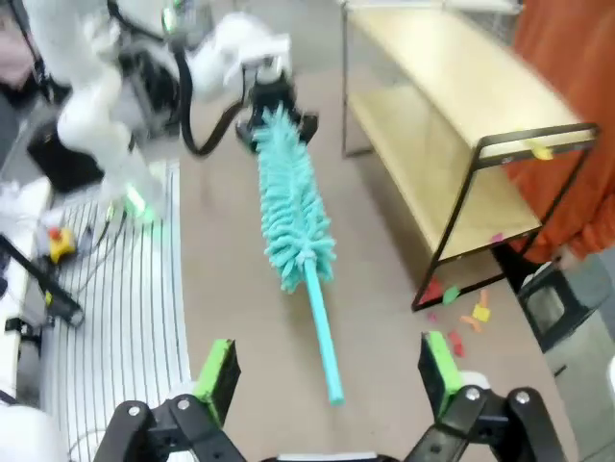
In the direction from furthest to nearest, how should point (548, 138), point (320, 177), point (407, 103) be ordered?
point (320, 177)
point (407, 103)
point (548, 138)

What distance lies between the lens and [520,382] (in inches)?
17.36

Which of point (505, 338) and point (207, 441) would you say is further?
point (505, 338)

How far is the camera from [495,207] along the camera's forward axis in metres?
0.439

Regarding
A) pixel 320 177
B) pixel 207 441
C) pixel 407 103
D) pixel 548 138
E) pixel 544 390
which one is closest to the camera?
pixel 207 441

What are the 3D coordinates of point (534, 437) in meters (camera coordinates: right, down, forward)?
(0.062, 0.051, 0.066)

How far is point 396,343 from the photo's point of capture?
20.73 inches

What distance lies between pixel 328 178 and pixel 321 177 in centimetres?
1.5

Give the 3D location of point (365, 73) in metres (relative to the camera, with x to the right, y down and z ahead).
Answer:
(0.201, -0.492, 0.942)

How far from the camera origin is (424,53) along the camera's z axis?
14.65 inches

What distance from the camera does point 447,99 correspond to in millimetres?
313

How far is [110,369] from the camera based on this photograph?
0.734 metres

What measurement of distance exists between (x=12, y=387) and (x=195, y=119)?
34.14 inches

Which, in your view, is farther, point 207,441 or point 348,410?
point 348,410

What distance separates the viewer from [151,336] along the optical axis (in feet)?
2.505

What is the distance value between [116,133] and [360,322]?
0.697 m

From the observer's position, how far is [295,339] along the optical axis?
1.848ft

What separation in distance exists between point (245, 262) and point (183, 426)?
0.581 metres

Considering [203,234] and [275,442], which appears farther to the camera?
[203,234]

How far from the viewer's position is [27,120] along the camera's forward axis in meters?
2.351

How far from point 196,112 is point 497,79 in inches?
34.11

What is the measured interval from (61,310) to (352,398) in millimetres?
770

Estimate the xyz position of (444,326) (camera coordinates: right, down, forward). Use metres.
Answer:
(0.238, 0.139, 0.524)
